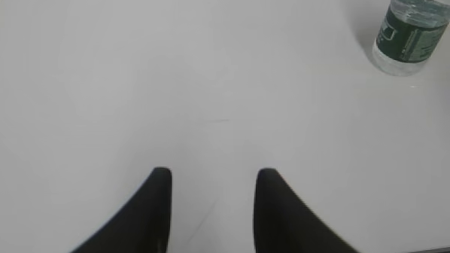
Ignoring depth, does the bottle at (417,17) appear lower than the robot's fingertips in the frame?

No.

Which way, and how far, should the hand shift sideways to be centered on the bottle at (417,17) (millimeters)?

About 199 millimeters right.

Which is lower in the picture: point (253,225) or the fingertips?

Point (253,225) is lower in the picture.

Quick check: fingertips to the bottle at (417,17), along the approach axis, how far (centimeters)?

27.0 centimeters more.

